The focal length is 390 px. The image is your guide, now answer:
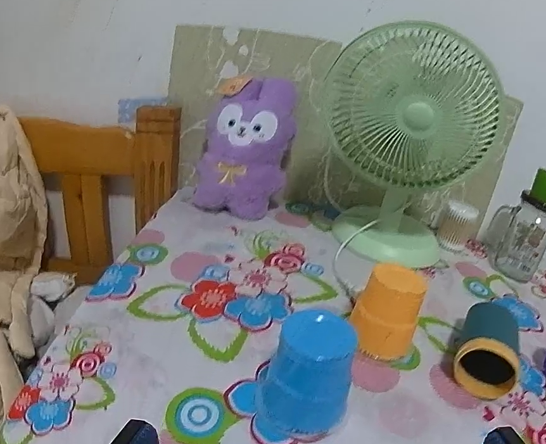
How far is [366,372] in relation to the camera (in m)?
0.328

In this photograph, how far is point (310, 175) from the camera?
678 mm

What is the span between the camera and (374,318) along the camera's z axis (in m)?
0.332

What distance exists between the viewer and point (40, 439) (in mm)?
220

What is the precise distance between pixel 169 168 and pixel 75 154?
0.633ft

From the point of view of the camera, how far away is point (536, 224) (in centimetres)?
51.4

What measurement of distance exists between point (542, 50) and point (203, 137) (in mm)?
620

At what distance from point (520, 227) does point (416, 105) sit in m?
0.298

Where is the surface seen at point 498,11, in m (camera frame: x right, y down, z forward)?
(0.356, -0.387, 0.516)

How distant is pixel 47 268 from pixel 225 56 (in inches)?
21.67

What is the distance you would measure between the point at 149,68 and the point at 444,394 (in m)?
0.654

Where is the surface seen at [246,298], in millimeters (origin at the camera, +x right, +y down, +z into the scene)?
(-29, 81, 415)

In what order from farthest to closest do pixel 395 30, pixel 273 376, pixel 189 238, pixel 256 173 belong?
1. pixel 256 173
2. pixel 189 238
3. pixel 395 30
4. pixel 273 376

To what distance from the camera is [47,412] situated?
0.244 meters

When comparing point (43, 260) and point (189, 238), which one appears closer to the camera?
point (189, 238)

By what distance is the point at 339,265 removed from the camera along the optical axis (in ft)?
1.667

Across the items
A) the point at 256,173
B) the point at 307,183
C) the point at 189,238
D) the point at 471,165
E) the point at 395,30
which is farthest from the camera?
the point at 307,183

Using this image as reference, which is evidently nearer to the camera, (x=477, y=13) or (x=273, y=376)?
(x=273, y=376)

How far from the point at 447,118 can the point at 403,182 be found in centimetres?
10.6

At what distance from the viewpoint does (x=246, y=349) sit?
0.341 meters

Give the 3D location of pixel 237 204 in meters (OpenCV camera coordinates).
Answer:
(-0.054, -0.027, 0.591)

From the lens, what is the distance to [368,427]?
27.0 centimetres
